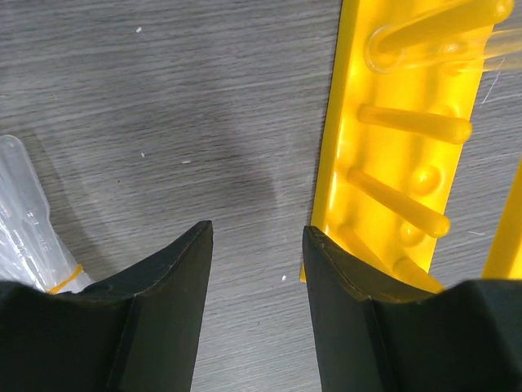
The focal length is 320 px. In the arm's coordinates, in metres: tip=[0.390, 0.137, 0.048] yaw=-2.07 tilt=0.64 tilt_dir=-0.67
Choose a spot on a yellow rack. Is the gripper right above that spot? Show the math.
Yellow rack: at (391, 164)
Spot straight below the gripper: (249, 213)
Offset right in the picture ~ 0.073 m
Offset up in the picture ~ 0.029 m
Picture right, in the arm's axes = (cos(yaw), sin(yaw)) = (cos(-2.07), sin(-2.07)) = (-0.479, -0.878)
Picture up, in the arm's axes = (-sin(yaw), cos(yaw)) = (0.878, -0.479)
Move = offset right * picture right + offset up * picture up = 0.073 * (-0.479, -0.878) + 0.029 * (0.878, -0.479) = (-0.010, -0.078) m
Goal = tip + move = (0.390, 0.137) + (-0.010, -0.078) = (0.380, 0.059) m
Length of the move = sqrt((-0.010)**2 + (-0.078)**2) = 0.079 m
Lined up (within 0.02 m)? 0.079 >= 0.02, so no
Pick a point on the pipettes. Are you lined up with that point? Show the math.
Pipettes: at (24, 221)
Spot straight below the gripper: (249, 213)
Offset right in the picture ~ -0.101 m
Offset up in the picture ~ 0.008 m (measured parallel to the ground, though from here the point appears below the landing spot)
Picture right, in the arm's axes = (cos(yaw), sin(yaw)) = (cos(-2.07), sin(-2.07)) = (-0.479, -0.878)
Picture up, in the arm's axes = (-sin(yaw), cos(yaw)) = (0.878, -0.479)
Move = offset right * picture right + offset up * picture up = -0.101 * (-0.479, -0.878) + 0.008 * (0.878, -0.479) = (0.055, 0.085) m
Goal = tip + move = (0.390, 0.137) + (0.055, 0.085) = (0.445, 0.222) m
Length of the move = sqrt(0.055**2 + 0.085**2) = 0.101 m
Lined up (within 0.02 m)? 0.101 >= 0.02, so no
